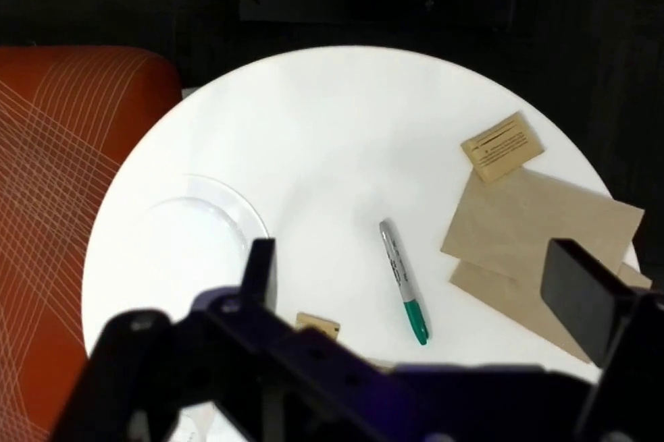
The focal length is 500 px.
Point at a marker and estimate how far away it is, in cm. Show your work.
Position in the image: (411, 306)
Edges: (383, 220), (424, 344)
Span in the image = sqrt((424 - 383)^2 + (344 - 220)^2) = 131 px
Actual span ≈ 13.9 cm
Distance = focal length * actual span / span in the image = 500 * 13.9 / 131 = 53.1 cm
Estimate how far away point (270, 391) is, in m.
0.096
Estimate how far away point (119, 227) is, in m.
0.556
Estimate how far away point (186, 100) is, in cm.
52.4
